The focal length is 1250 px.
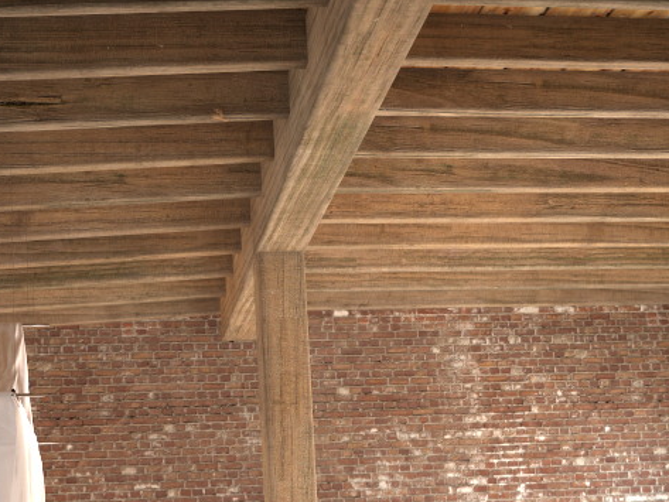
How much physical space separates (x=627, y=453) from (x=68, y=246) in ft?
16.8

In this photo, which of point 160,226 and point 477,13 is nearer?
point 477,13

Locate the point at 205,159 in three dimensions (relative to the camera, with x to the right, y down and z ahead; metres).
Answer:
(-0.70, -0.48, 6.88)

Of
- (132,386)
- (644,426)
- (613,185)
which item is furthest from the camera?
(644,426)

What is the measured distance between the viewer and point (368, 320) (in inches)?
415

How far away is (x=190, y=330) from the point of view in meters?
10.2

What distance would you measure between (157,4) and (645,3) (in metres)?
2.07

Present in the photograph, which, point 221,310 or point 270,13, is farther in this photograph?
point 221,310

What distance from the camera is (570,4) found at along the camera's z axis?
5.54m

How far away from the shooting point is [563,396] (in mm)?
10641

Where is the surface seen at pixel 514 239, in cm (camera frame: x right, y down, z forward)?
(127, -7, 898)

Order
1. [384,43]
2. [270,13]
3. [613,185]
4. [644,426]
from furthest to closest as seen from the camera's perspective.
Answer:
[644,426] > [613,185] > [270,13] > [384,43]

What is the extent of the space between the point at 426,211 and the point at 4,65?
342cm

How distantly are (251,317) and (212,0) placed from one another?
447 cm

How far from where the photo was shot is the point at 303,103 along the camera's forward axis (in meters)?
5.98

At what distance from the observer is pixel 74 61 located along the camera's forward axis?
18.5 ft

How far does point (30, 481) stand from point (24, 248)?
79.1 inches

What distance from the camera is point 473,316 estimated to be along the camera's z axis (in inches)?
421

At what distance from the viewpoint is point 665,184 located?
26.2 ft

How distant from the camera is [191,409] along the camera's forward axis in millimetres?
10048

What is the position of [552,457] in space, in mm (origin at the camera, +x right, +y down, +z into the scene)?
(1852, 1738, 10469)

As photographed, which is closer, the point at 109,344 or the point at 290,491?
the point at 290,491

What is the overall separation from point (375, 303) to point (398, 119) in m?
3.58
